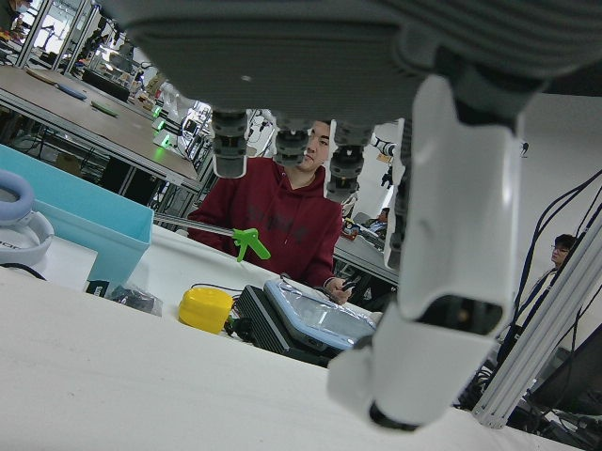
(1) Range to the spot at (65, 300)? Roughly is fine.
Solution: approximately 505 mm
(2) The spot at (103, 193) is it farther from camera than the dark red hoodie at (283, 211)?
Solution: no
(3) distance the dark red hoodie at (283, 211) and the spot at (215, 416)
Roughly is fine.
Solution: approximately 958 mm
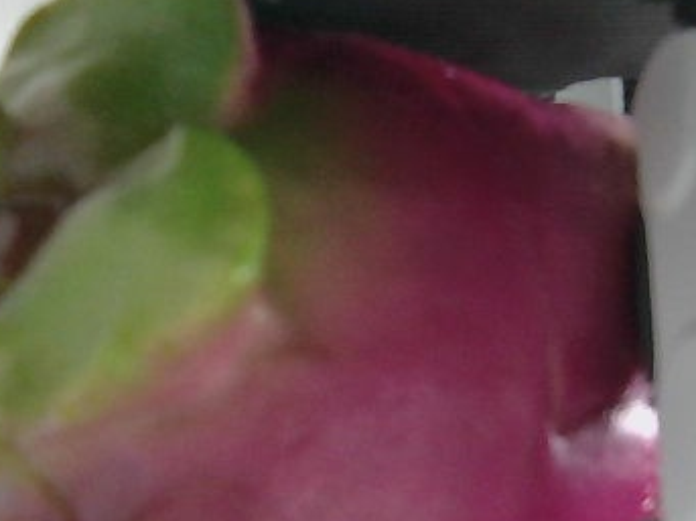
(4) Range to the green scales at (47, 268)? Roughly is fine.
Solution: approximately 83 mm
(5) distance the spot at (59, 509) and the green scales at (47, 268)
Roughly is fine.
Solution: approximately 22 mm
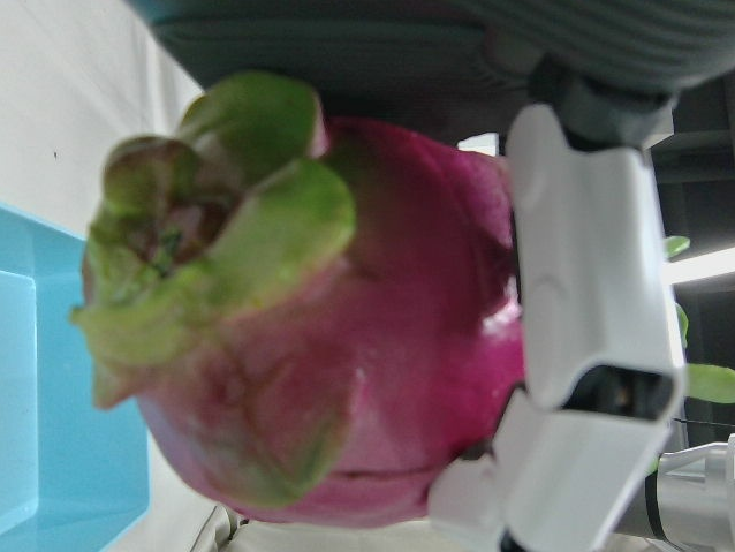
(6) Range to the spot at (228, 183)? Roughly is fine.
Solution: approximately 86 mm
(7) distance the dragon fruit at (311, 311) and the spot at (12, 421)
Roughly is fine.
Solution: approximately 485 mm
